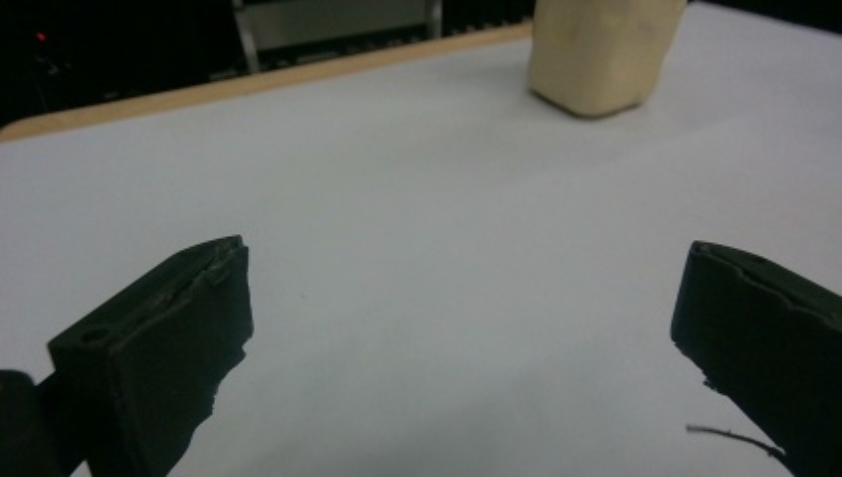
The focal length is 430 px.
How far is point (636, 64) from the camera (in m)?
0.31
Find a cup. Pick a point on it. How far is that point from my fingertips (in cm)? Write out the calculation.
Where the fingertips would meet: pixel (457, 267), depth ≈ 11.4 cm
Cup: pixel (602, 54), depth ≈ 29.4 cm
Ahead = object depth - fingertip depth = 29.4 - 11.4 = 18.0 cm
Right of the fingertips ≈ 11.5 cm
Down from the fingertips ≈ -13.4 cm
Straight-line distance = √(ahead² + right² + down²) = √(18.0² + 11.5² + (-13.4)²) = 25.2 cm
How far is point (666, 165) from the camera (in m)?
0.28
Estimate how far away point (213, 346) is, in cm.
7.6
